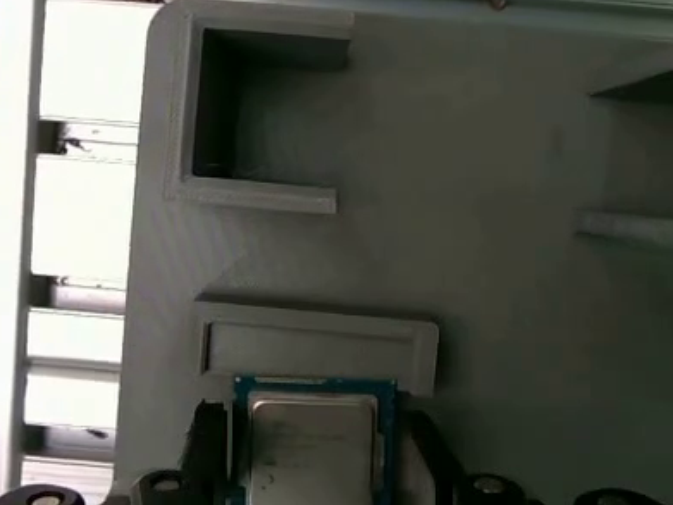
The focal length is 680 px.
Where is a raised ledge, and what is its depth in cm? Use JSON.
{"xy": [319, 347], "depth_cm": 16.1}
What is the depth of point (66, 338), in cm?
17.9
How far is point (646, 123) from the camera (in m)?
0.164
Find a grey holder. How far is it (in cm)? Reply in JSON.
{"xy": [512, 187], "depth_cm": 16.6}
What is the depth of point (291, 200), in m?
0.136
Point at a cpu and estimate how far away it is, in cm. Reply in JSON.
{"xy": [312, 454], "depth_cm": 15.6}
